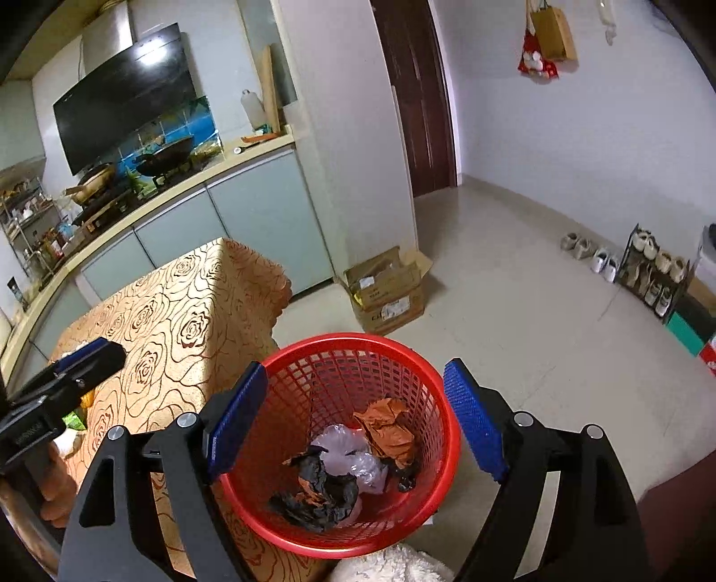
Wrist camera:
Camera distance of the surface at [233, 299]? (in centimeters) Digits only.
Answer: 44.4
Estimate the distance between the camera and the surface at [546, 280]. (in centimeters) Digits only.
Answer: 111.7
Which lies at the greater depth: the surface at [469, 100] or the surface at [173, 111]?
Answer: surface at [469, 100]
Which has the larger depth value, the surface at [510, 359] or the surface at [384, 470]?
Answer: surface at [510, 359]
